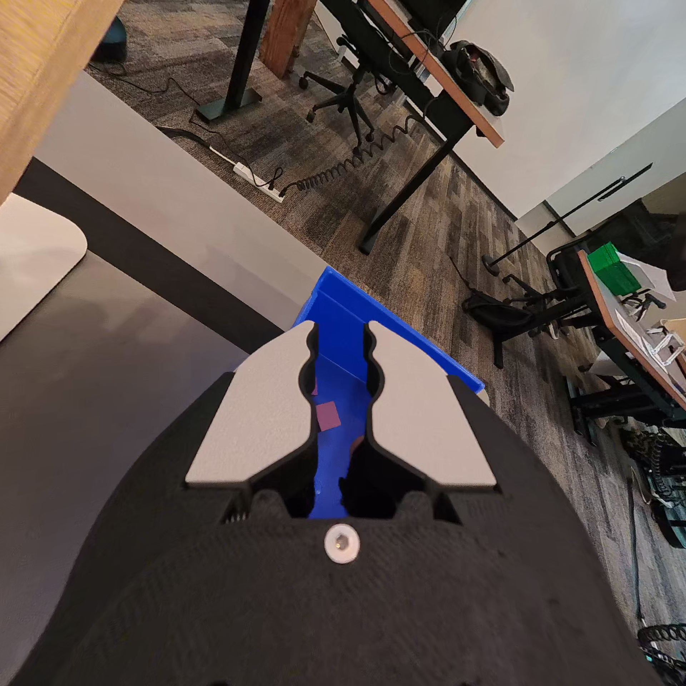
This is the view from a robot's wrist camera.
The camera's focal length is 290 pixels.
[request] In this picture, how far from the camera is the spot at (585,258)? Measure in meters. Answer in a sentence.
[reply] The spot at (585,258) sits about 1.90 meters away.
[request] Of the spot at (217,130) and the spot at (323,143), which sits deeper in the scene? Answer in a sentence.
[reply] The spot at (323,143) is the more distant one.
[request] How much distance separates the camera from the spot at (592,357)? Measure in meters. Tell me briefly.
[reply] Somewhere near 3.47 meters.
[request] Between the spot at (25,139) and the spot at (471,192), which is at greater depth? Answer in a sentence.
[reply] It's the spot at (471,192).
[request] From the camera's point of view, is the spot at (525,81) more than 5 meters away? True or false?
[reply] false
